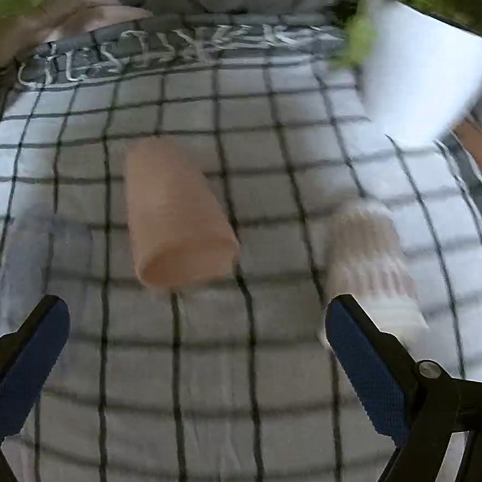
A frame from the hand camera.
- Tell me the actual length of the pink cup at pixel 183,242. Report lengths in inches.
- 4.7 in.
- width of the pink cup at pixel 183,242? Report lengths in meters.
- 0.065 m.
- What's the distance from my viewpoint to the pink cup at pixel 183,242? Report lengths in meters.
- 0.209 m.
